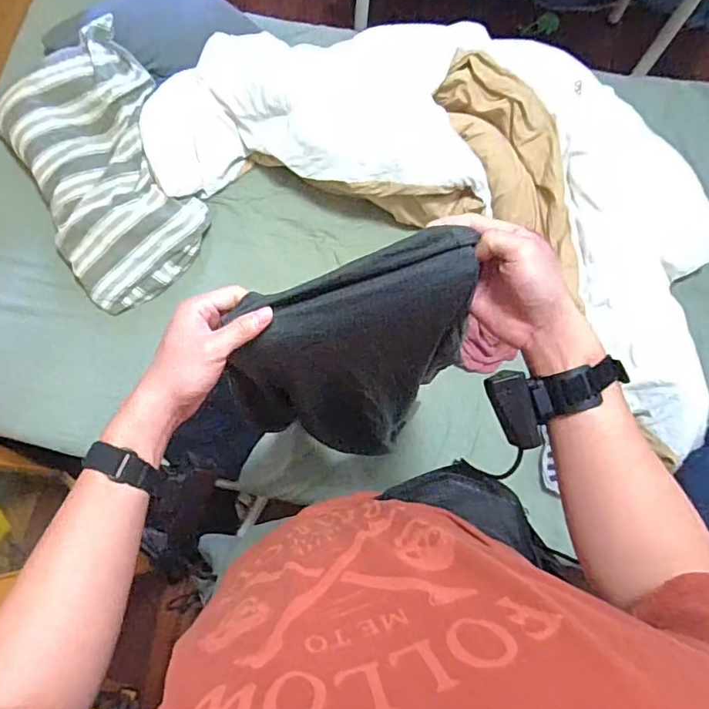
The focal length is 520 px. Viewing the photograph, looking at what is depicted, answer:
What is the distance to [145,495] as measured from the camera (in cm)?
42.2

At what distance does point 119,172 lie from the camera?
119.1cm

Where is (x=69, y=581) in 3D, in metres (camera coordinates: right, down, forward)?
(-0.211, 0.168, 0.369)

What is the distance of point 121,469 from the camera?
16.15 inches

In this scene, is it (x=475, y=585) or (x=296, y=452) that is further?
(x=296, y=452)

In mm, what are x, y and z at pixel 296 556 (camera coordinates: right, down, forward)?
(-48, 166, 419)

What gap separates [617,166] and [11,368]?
58.10 inches

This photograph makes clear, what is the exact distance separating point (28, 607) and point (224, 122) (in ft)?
3.918

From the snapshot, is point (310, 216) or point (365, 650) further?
point (310, 216)

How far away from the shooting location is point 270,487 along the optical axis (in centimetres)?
111.3

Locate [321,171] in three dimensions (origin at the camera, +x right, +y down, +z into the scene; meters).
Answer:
(-0.075, -0.408, 1.175)

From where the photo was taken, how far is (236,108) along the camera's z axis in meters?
1.236

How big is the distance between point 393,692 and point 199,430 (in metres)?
0.869

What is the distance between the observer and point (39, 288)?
1.206 meters

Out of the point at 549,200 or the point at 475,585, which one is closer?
the point at 475,585

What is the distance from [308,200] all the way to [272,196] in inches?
3.77

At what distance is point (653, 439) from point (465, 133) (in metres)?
0.772

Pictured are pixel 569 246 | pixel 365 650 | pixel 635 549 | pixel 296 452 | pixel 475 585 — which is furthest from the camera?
pixel 569 246

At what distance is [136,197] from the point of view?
3.890ft

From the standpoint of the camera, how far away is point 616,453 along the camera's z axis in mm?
440

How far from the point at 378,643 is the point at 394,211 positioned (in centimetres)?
110.8

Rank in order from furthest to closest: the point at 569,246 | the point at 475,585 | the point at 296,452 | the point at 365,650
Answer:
the point at 569,246 → the point at 296,452 → the point at 475,585 → the point at 365,650

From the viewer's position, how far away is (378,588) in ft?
1.105
